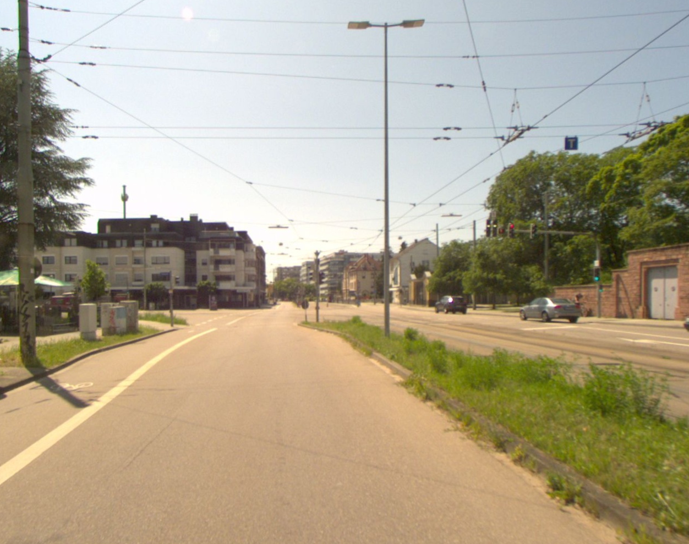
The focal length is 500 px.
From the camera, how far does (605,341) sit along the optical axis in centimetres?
1969

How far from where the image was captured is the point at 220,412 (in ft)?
23.9

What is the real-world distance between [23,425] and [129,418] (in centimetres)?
150

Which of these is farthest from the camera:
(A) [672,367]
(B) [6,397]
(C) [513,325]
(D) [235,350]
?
(C) [513,325]

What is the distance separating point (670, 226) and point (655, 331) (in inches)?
510

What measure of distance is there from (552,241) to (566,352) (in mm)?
33278

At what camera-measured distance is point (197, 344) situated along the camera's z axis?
1929 cm

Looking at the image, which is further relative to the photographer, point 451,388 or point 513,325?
point 513,325

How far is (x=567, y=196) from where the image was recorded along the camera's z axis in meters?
42.7

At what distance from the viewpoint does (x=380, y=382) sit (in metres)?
9.82

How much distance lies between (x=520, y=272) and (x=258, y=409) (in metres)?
55.3

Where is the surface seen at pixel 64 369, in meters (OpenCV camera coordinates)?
(-7.22, 2.50, 11.83)

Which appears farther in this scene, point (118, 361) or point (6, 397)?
point (118, 361)

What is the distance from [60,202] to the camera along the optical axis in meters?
34.6

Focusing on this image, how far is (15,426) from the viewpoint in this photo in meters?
6.53

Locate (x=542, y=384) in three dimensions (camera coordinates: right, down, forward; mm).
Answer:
(2856, 1696, 7771)

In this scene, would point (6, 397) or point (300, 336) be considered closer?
point (6, 397)

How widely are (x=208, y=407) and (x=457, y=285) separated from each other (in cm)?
6353

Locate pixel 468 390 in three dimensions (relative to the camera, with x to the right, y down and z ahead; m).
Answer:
(1.69, 1.71, 7.28)

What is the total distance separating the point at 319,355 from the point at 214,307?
63670mm

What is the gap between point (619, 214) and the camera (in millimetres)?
46389

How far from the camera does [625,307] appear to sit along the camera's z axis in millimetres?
31978

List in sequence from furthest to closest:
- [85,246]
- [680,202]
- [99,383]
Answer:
1. [85,246]
2. [680,202]
3. [99,383]
